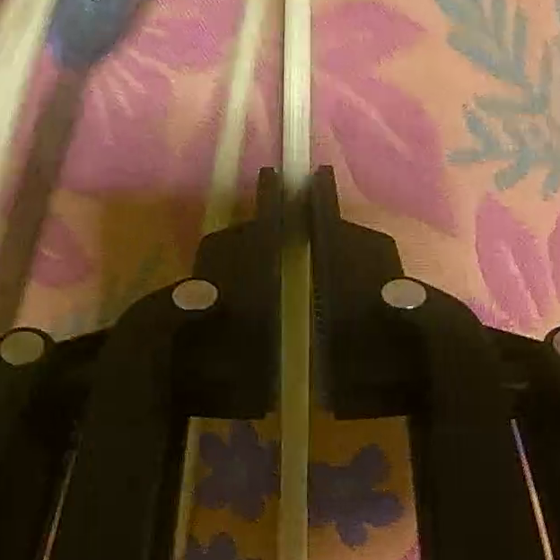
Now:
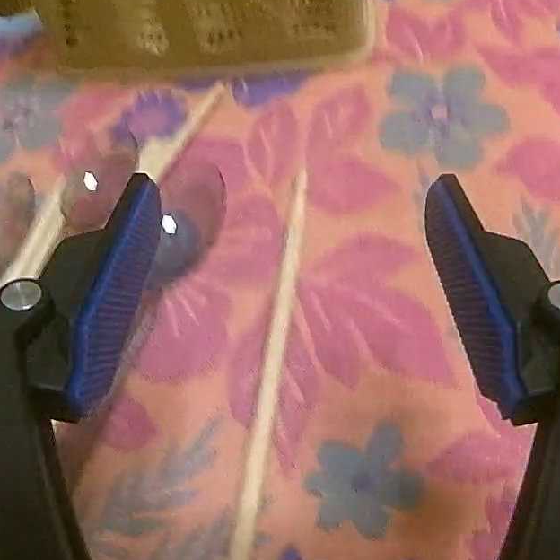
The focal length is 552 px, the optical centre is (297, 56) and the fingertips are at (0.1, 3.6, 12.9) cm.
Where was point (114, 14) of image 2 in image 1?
out of view
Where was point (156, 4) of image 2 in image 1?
out of view
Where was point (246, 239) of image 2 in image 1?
out of view
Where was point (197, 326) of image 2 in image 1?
[132, 122]
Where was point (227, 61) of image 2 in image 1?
out of view
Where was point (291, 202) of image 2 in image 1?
out of view
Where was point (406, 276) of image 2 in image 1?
[406, 65]
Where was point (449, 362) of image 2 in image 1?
[449, 197]
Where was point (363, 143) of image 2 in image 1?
out of view
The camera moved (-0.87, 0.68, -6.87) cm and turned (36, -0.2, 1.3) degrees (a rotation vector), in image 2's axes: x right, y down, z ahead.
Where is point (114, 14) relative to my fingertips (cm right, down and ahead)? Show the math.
In image 1: out of view, so can't triangulate
Estimated depth ~ 27.4 cm
Right of the camera ~ -9.5 cm
Down from the camera ~ -2.1 cm
Offset = (right, down, depth) - fingertips = (-9.5, -2.1, 27.4) - (0.1, 3.6, 12.9) = (-9.6, -5.7, 14.5) cm
Would the fingertips close on that exact spot? no
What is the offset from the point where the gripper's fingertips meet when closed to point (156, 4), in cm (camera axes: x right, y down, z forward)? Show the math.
In image 1: out of view, so can't triangulate
Estimated depth ~ 26.6 cm
Right of the camera ~ -7.0 cm
Down from the camera ~ -2.6 cm
Offset = (right, down, depth) - fingertips = (-7.0, -2.6, 26.6) - (0.1, 3.6, 12.9) = (-7.1, -6.2, 13.7) cm
Would the fingertips close on that exact spot? no
